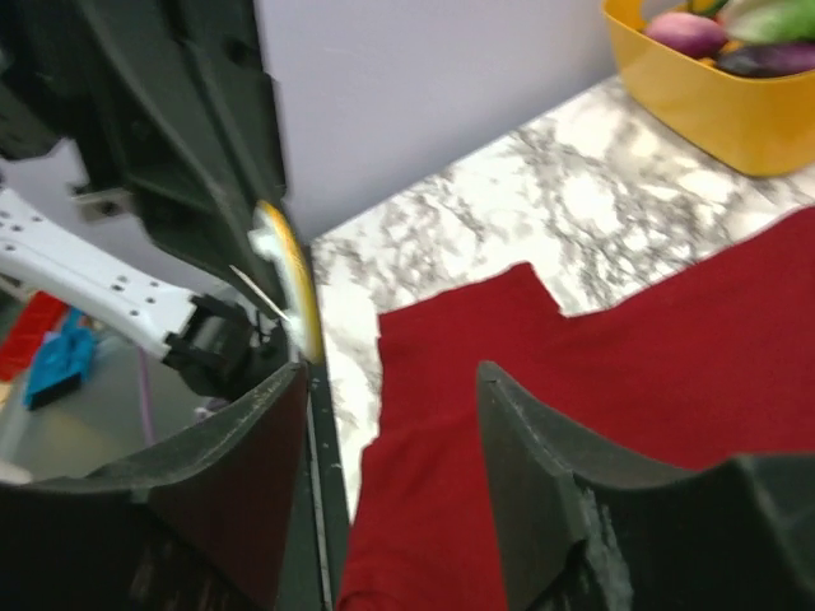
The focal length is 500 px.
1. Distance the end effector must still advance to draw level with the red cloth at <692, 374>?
Around 5.2 inches.
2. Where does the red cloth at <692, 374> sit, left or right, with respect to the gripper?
Right.
